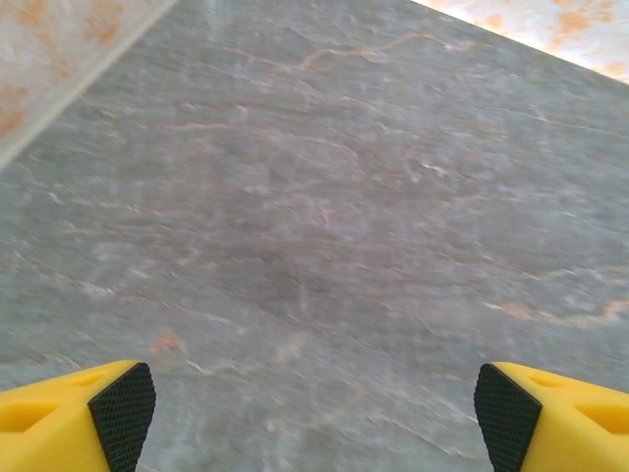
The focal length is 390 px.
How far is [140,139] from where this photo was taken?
0.999ft

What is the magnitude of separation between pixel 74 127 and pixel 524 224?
0.368m

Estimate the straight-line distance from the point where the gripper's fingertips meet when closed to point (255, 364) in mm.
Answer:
157

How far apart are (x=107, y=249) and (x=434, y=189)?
25.1cm

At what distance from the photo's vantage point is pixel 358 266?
0.278 meters

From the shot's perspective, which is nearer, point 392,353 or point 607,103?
point 392,353

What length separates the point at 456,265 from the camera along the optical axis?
0.288 m

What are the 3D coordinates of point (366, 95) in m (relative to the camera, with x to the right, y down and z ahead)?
(0.052, -0.130, 0.355)

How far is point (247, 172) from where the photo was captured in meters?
0.302

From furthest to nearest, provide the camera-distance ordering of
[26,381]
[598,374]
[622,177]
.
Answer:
[622,177] > [598,374] > [26,381]

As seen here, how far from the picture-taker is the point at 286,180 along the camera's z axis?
0.996 ft

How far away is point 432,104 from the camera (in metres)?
0.361

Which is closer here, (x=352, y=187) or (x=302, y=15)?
(x=352, y=187)

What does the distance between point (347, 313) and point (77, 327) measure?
17.1 cm

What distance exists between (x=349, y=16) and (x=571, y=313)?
34.9 centimetres

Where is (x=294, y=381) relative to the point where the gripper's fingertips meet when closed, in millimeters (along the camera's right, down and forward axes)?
(-11, 54, 145)

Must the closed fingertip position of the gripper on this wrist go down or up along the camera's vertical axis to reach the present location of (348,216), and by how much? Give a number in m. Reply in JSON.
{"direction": "up", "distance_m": 0.050}

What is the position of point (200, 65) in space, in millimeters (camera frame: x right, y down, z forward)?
(-99, -155, 347)

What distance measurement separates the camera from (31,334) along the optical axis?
0.232 meters

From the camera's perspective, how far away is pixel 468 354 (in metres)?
0.259

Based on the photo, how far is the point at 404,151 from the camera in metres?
0.331

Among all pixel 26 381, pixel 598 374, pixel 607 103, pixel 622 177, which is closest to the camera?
pixel 26 381

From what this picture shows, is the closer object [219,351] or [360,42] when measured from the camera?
[219,351]

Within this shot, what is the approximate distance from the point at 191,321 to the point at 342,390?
4.14 inches

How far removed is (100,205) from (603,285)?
38.3cm

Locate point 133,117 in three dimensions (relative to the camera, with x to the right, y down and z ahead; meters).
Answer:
(-0.144, -0.097, 0.313)

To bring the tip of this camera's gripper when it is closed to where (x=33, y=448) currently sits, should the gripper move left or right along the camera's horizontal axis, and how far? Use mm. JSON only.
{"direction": "left", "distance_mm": 42}
